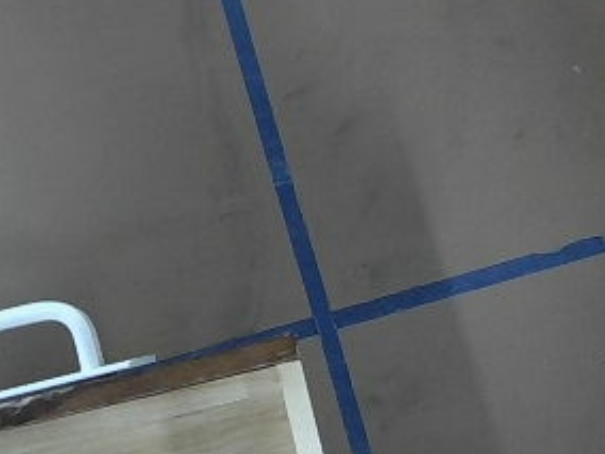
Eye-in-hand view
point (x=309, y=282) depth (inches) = 20.6
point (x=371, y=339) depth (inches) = 20.7
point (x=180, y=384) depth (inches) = 13.6
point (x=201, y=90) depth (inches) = 20.4
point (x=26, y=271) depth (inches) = 20.3
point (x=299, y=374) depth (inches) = 14.3
